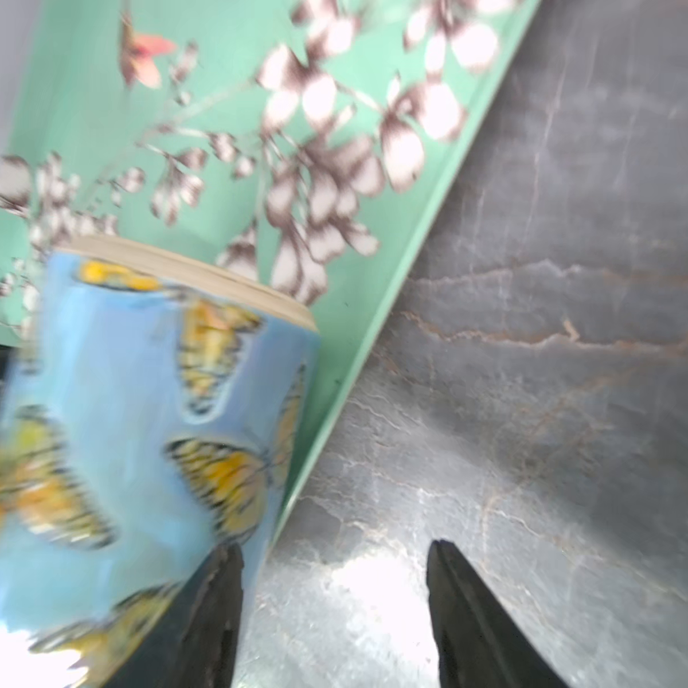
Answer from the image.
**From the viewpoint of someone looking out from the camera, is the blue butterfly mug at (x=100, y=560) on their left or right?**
Left

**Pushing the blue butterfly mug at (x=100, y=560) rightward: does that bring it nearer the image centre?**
Yes

